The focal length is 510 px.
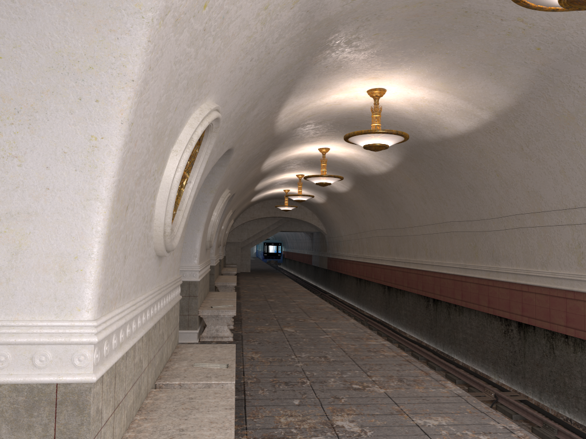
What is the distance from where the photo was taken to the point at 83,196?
85.4 inches

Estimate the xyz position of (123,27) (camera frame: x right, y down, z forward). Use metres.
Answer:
(-0.64, -0.72, 1.92)

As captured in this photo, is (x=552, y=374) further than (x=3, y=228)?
Yes

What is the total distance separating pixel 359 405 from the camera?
16.5 ft

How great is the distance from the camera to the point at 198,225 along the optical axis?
320 inches

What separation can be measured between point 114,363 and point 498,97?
20.7 ft

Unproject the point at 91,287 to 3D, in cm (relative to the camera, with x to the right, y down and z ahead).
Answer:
(-87, 29, 220)

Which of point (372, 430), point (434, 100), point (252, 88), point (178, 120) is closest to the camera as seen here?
point (178, 120)

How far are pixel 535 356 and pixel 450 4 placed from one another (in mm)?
6259

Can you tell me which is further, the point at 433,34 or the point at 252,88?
the point at 433,34

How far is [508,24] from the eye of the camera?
5358mm

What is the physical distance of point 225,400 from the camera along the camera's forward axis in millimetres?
3448

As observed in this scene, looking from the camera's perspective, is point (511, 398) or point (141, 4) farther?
point (511, 398)

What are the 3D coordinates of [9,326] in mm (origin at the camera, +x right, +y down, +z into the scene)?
(-1190, 450, 2129)

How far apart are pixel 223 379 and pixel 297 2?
293cm

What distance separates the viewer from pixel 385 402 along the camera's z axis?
5119 mm

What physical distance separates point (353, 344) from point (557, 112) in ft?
14.6

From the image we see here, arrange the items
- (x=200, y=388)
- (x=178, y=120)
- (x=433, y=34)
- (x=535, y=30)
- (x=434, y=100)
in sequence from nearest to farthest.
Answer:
(x=178, y=120), (x=200, y=388), (x=535, y=30), (x=433, y=34), (x=434, y=100)

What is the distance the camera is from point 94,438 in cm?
221

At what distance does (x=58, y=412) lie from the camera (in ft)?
7.03

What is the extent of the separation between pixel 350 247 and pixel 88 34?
67.9 ft

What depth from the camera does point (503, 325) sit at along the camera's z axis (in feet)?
31.7

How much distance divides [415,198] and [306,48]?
841cm
